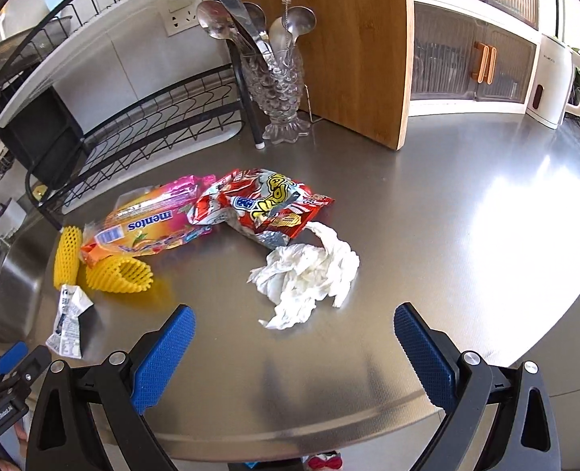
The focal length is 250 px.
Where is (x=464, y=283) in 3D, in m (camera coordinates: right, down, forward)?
(0.146, 0.039, 0.166)

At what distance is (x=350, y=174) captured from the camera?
0.851 ft

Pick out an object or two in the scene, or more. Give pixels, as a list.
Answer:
- white kettle [553,82]
- glass holder [280,82]

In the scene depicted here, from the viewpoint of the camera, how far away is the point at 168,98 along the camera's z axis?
41.5 cm

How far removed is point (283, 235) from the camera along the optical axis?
0.177m

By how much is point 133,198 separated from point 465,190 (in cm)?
37.3

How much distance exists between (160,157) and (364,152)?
0.268m

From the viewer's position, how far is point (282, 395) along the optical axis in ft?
0.476

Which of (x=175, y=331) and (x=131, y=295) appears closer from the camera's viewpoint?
(x=175, y=331)

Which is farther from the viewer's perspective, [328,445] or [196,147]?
[196,147]

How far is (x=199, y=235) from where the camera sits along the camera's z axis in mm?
225

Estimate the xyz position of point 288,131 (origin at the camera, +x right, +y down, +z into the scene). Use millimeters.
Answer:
(-2, -137, 306)

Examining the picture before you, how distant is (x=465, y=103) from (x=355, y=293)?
1.299 ft

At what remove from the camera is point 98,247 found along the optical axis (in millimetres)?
183

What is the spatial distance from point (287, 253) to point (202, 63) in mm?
455

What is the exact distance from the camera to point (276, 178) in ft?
0.723

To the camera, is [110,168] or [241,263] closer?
[241,263]

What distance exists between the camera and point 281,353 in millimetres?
163
